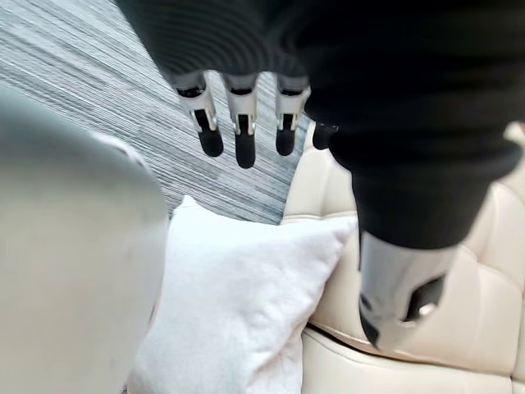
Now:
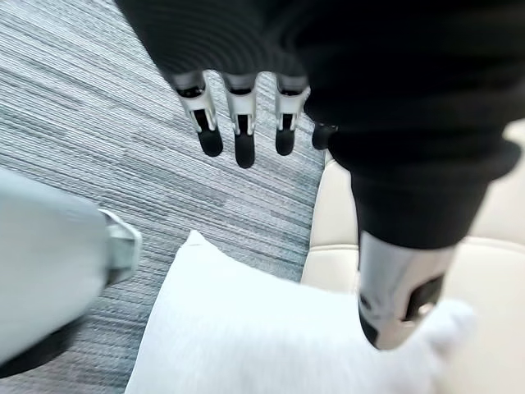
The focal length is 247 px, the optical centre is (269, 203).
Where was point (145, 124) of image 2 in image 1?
[157, 105]
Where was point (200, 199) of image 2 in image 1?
[198, 171]
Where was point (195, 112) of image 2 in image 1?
on the gripper
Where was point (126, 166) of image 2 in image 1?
[141, 140]
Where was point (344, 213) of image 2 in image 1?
[310, 192]
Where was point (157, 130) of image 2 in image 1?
[167, 111]
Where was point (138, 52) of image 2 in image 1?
hidden
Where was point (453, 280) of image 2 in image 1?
hidden
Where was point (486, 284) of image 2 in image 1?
hidden
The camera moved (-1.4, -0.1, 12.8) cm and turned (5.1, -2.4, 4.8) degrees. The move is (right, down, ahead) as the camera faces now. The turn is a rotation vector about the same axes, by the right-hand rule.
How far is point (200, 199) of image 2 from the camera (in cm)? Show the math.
In image 1: (198, 171)
Lens distortion: small
Corrected for the turn = (198, 171) rotated by (-5.1, 2.4, -4.8) degrees = (208, 199)
Shift in x = 208 - 200 = 8 px, too small to triangulate
Depth: about 49.0 cm
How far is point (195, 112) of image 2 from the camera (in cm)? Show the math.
In image 1: it moves with the camera, so can't triangulate
Depth: about 13.9 cm
